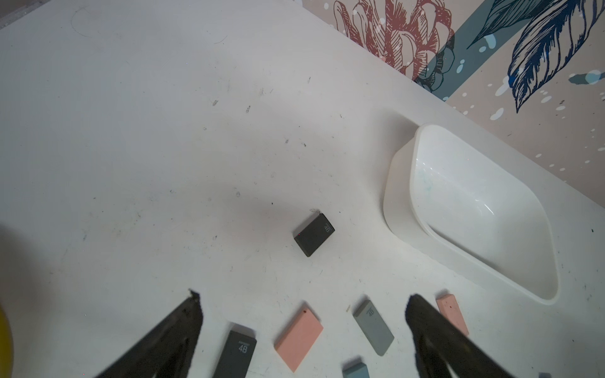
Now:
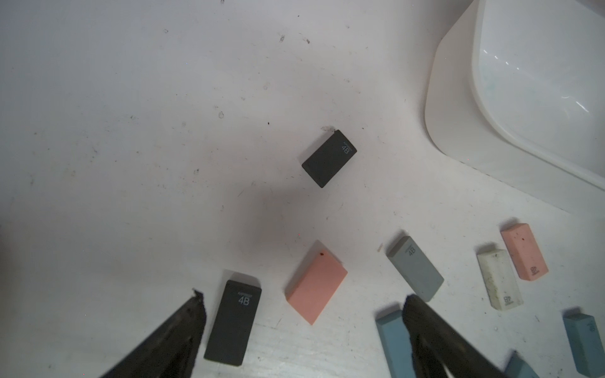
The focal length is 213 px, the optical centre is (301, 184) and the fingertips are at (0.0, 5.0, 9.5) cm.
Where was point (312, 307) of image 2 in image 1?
[295, 356]
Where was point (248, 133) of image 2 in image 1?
[257, 210]
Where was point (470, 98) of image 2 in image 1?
[407, 205]
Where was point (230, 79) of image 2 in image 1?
[247, 168]
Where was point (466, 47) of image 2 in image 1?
[407, 171]
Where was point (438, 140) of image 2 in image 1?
[392, 226]
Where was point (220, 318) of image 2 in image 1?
[222, 362]
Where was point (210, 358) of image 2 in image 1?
out of view
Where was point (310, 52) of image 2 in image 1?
[306, 153]
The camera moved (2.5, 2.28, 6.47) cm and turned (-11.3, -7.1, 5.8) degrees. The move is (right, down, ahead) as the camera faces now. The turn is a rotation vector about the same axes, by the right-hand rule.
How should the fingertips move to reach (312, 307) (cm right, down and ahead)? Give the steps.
In image 1: (295, 356)
Lens distortion: small
Corrected for the turn = (295, 356) rotated by (11.3, 7.1, -5.8) degrees = (334, 295)
Disparity in x = 334 - 312 = 22 px
Pixels from centre = 334 - 301 = 33 px
Depth = (focal length × move right - pixels from centre × move ahead) / disparity = (213 × 2.5 - 33 × 6.47) / 22 = (532.5 - 213.51) / 22 = 318.99 / 22 = 14.5 cm
Right of the camera ≈ 0.8 cm
Down from the camera ≈ 7.8 cm
Offset = (right, down, depth) - fingertips = (0.8, 7.8, 14.5) - (0.0, 5.0, 9.5) = (0.8, 2.8, 5.0) cm
Between the fingers? no
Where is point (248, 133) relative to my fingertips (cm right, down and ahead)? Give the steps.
In image 1: (257, 210)
Lens distortion: small, but non-square pixels can throw off triangulation
Depth ≈ 17.8 cm
Right of the camera ≈ -4.4 cm
Down from the camera ≈ -4.0 cm
Offset = (right, down, depth) - fingertips = (-4.4, -4.0, 17.8) - (0.0, 5.0, 9.5) = (-4.4, -9.0, 8.3) cm
Between the fingers? no
